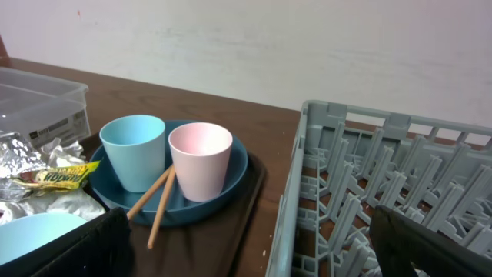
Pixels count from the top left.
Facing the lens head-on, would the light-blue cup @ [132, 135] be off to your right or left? Right.
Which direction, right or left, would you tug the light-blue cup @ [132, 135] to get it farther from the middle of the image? Left.
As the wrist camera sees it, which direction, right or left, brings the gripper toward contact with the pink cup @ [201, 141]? Left.
